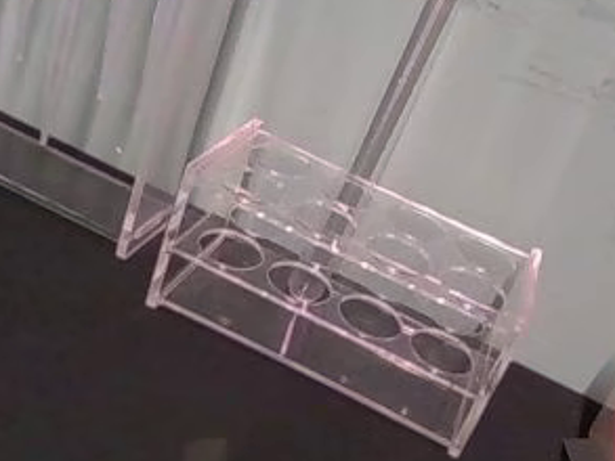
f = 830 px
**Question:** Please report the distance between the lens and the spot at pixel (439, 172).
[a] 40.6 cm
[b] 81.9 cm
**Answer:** [a] 40.6 cm

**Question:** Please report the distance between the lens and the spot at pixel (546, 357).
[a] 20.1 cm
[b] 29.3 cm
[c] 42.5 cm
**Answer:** [c] 42.5 cm

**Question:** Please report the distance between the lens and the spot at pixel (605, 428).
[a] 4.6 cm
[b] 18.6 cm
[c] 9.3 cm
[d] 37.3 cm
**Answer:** [d] 37.3 cm

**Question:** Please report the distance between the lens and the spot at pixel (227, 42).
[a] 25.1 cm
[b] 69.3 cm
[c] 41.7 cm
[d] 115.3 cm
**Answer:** [c] 41.7 cm

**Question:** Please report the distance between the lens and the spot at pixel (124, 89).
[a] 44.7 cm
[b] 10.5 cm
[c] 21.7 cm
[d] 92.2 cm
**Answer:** [a] 44.7 cm

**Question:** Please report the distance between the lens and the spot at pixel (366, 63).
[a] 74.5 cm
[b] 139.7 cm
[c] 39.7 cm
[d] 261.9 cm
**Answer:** [c] 39.7 cm

